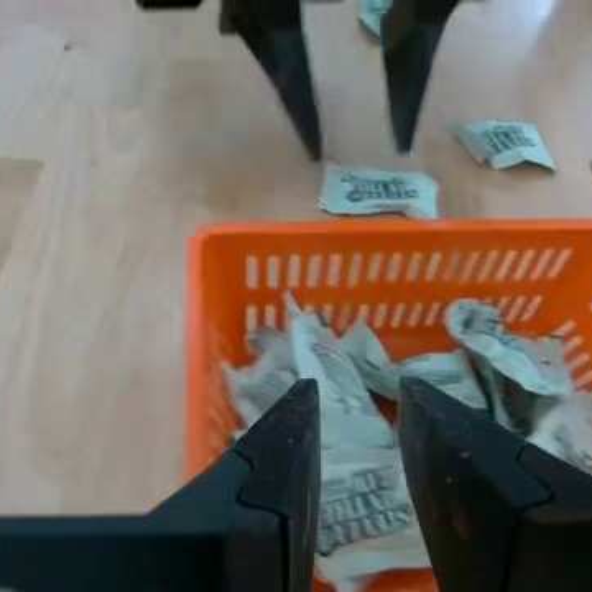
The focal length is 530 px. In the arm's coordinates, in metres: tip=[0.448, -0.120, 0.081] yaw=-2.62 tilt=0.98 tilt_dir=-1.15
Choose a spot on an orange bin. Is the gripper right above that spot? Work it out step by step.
Orange bin: at (566, 273)
Where the gripper would land: (301, 504)
Offset right in the image ≈ 0.093 m
Offset up in the image ≈ 0.074 m
Image right, in the arm's axes = (cos(yaw), sin(yaw)) = (cos(-2.62), sin(-2.62)) = (-0.867, -0.498)
Image up, in the arm's axes = (-sin(yaw), cos(yaw)) = (0.498, -0.867)
Move = offset right * image right + offset up * image up = 0.093 * (-0.867, -0.498) + 0.074 * (0.498, -0.867) = (-0.044, -0.110) m
Target = tip + move = (0.448, -0.120) + (-0.044, -0.110) = (0.404, -0.230) m
Length of the move = sqrt((-0.044)^2 + (-0.110)^2) = 0.118 m
Lined up (within 0.02 m)? 0.118 >= 0.02, so no
